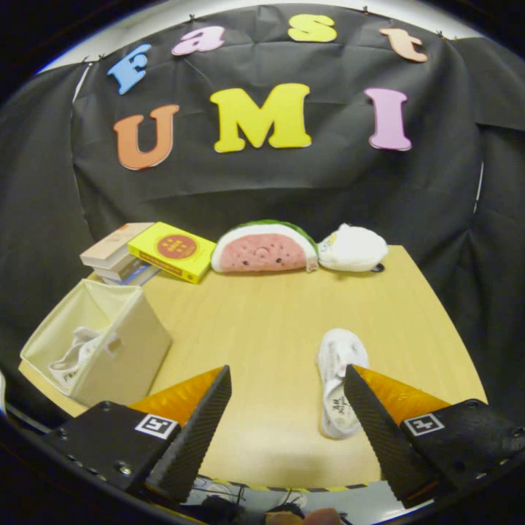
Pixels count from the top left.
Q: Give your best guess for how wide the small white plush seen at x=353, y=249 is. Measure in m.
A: 0.194 metres
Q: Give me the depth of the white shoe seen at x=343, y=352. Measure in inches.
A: 13.3 inches
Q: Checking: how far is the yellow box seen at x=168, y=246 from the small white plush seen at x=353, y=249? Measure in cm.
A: 53.7 centimetres
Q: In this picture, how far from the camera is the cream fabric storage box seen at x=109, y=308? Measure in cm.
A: 39.0 centimetres
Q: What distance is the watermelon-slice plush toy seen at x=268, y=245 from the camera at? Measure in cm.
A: 61.0 centimetres
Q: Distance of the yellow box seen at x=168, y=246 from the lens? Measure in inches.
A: 25.1 inches
